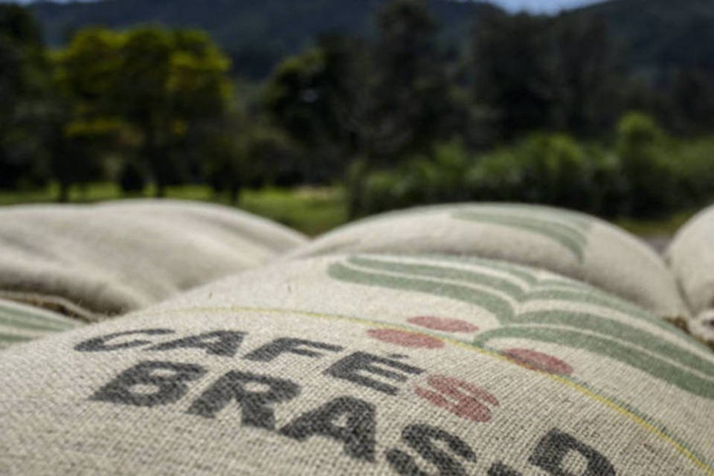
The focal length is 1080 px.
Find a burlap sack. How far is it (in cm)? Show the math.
Position in the image: (518, 245)
Edge pixels: (288, 254), (666, 269)
Size in pixels = √((666 - 288)² + (269 - 254)²) = 378 px
True size ≈ 60.0 cm
Depth = focal length × true size / size in pixels = 1080 × 60.0 / 378 = 171.4 cm
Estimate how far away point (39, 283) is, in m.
1.672
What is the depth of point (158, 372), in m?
0.951
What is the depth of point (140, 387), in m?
0.936
